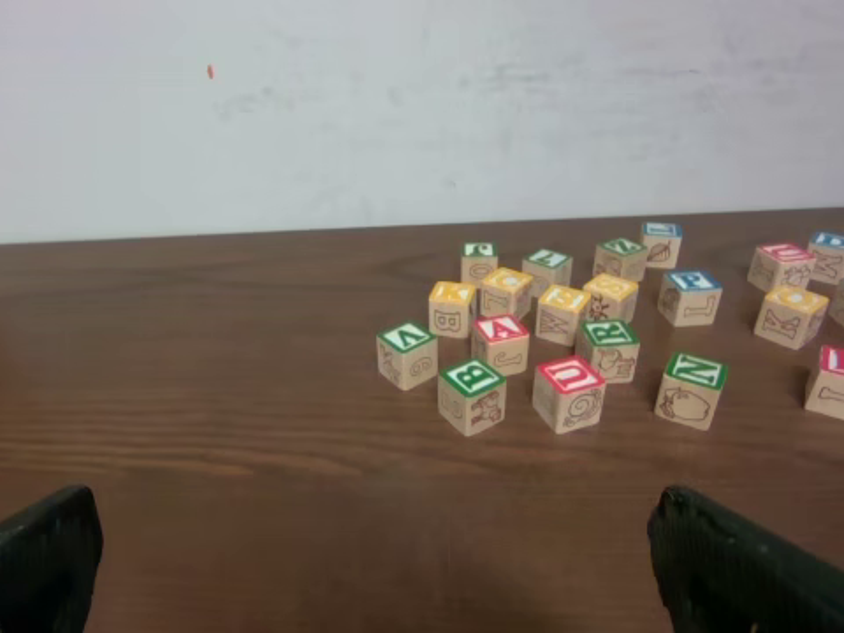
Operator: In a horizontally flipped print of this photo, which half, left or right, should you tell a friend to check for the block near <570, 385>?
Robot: left
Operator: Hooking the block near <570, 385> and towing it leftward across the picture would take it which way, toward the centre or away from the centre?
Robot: toward the centre
